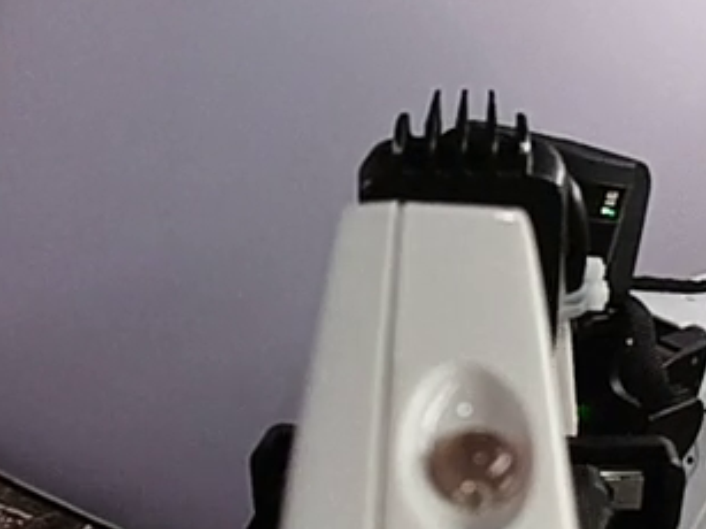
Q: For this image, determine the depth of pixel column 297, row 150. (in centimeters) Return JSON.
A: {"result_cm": 71.1}
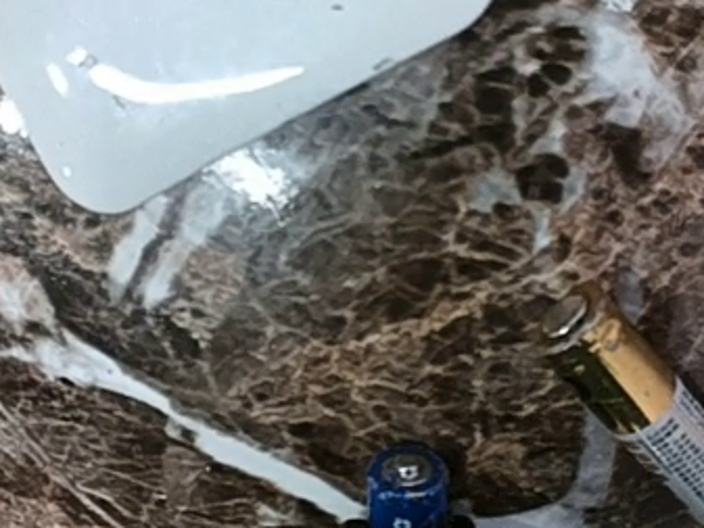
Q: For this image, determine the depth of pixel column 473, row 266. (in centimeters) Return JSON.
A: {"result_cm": 8.1}
